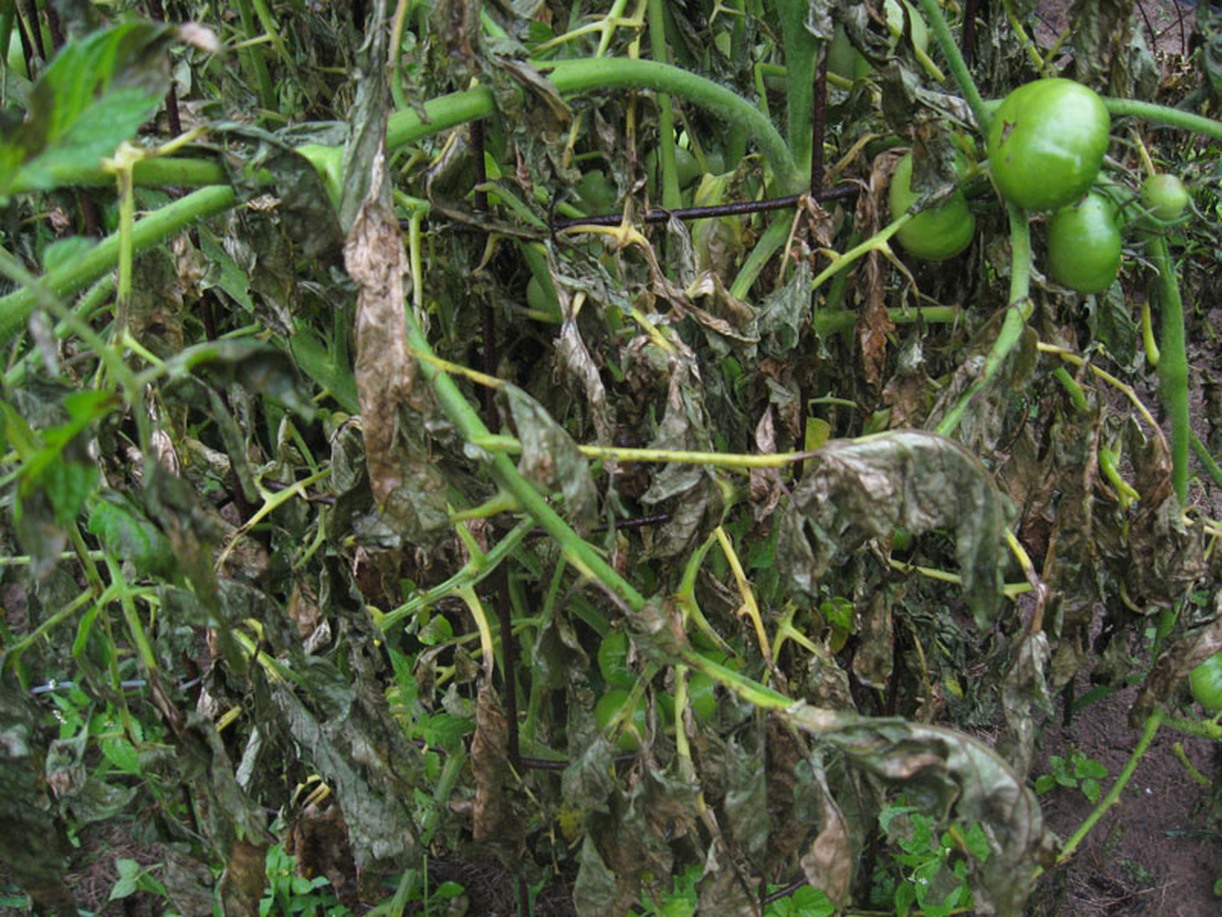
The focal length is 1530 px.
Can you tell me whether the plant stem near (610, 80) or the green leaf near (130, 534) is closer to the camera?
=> the green leaf
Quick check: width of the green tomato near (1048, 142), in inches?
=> 2.2 in
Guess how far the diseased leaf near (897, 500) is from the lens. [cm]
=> 64.2 cm
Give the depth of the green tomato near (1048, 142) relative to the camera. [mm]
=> 719 mm
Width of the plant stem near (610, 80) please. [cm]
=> 1.3 cm
